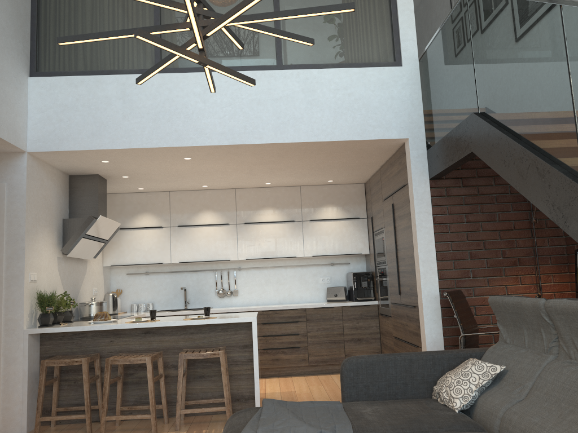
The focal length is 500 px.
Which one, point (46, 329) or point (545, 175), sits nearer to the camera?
point (545, 175)

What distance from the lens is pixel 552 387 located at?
7.53ft

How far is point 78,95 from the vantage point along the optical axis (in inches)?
179

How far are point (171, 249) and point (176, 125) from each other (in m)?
2.34

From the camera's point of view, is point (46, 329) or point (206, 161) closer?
point (46, 329)

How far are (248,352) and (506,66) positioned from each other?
3.10 m

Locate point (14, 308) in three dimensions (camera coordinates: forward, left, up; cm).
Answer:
(427, 234, -78)

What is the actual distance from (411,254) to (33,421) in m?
3.64

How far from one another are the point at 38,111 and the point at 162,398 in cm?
278

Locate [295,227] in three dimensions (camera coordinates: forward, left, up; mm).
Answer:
(6572, -85, -145)

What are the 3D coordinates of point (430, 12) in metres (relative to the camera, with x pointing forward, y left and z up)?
(7.76, -2.20, 3.16)

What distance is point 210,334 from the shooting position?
14.9ft

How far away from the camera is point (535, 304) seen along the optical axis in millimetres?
2570

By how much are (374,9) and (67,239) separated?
3850 mm

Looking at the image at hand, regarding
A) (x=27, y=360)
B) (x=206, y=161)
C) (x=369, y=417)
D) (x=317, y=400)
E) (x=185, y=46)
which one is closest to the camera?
(x=185, y=46)

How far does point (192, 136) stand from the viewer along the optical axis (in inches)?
179

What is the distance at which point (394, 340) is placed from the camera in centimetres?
550

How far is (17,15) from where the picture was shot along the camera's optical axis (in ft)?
14.4

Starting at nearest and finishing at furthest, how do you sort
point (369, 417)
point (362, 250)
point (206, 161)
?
1. point (369, 417)
2. point (206, 161)
3. point (362, 250)

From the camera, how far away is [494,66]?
3321 mm

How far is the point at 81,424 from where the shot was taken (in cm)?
433

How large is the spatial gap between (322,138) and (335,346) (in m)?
2.78

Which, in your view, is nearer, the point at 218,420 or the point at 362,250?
the point at 218,420
